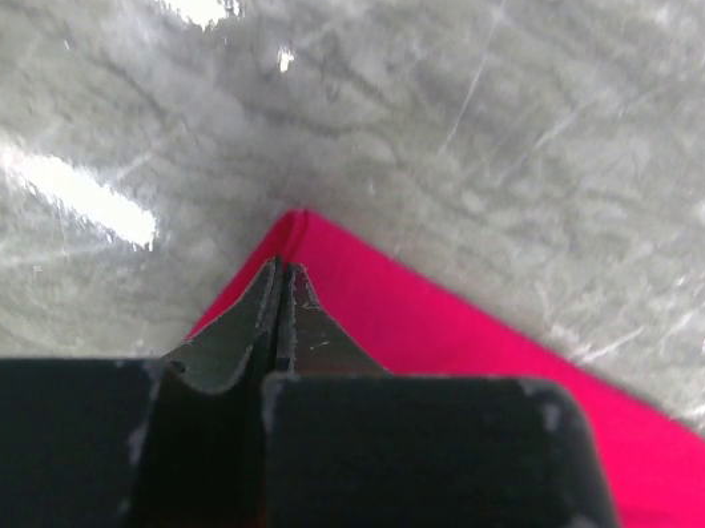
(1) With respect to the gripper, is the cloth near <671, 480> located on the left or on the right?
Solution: Confirmed: right.
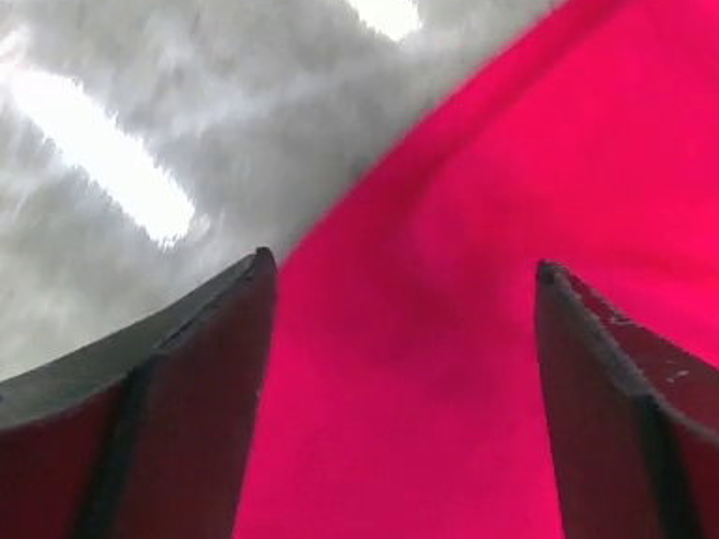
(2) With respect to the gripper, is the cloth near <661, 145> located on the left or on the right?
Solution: Confirmed: right.
